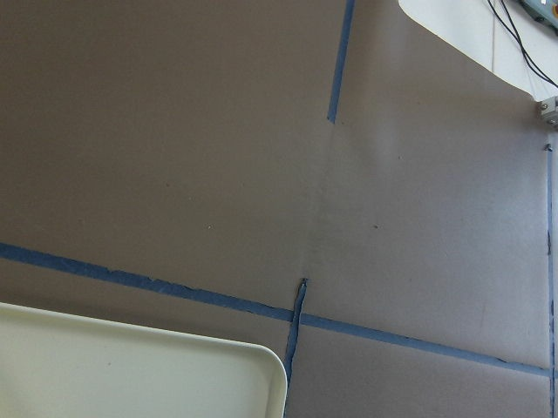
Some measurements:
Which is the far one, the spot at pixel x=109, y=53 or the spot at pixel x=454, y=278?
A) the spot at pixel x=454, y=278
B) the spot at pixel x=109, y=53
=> A
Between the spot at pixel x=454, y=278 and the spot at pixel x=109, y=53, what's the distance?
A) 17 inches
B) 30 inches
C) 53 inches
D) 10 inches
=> A
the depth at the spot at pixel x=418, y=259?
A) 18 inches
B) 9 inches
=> A
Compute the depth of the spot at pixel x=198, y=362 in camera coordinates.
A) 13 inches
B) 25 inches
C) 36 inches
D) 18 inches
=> A
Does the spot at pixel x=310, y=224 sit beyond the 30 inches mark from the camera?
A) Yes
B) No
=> B
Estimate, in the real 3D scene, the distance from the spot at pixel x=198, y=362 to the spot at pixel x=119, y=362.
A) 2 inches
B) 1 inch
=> A
